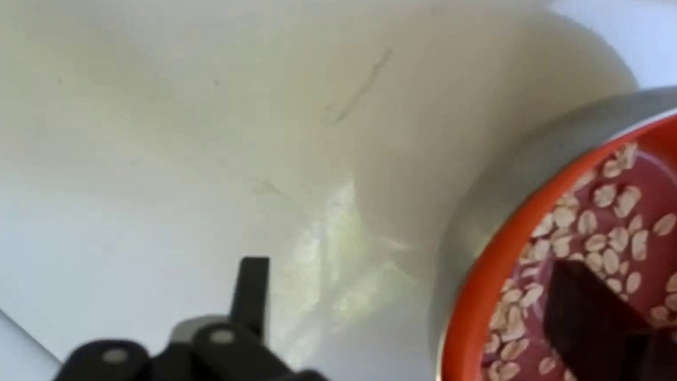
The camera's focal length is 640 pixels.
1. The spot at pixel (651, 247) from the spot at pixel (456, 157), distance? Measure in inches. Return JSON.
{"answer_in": 2.5}
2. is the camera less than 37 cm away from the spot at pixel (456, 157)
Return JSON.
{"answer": true}
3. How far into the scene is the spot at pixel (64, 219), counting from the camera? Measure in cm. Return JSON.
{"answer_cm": 19.7}
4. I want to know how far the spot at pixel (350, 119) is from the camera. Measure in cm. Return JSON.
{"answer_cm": 19.5}
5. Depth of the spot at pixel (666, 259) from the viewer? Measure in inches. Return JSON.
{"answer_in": 8.0}
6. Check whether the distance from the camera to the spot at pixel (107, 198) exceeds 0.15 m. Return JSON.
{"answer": true}
